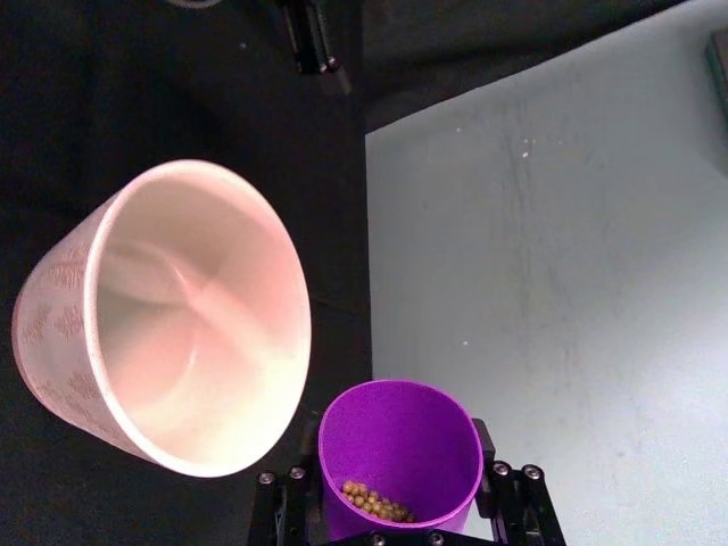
<question>Which one's nearer, pixel (x=631, y=88) or the cup at (x=398, y=449)?</question>
<answer>The cup at (x=398, y=449)</answer>
<question>Estimate the camera's range to the bowl at (x=51, y=330).</question>
<answer>Around 155 millimeters</answer>
<question>Identify whichever of pixel (x=303, y=262) and pixel (x=366, y=411) lies farther from the camera.</question>
<answer>Pixel (x=303, y=262)</answer>
<question>What's the camera's distance to pixel (x=290, y=17)?</question>
<answer>Around 262 millimeters</answer>
